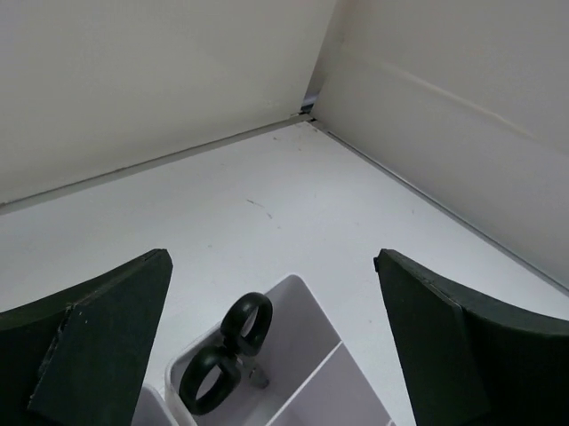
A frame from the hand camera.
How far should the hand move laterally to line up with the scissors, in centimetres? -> Left by 2.0 cm.
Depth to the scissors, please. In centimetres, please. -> 17.1 cm.
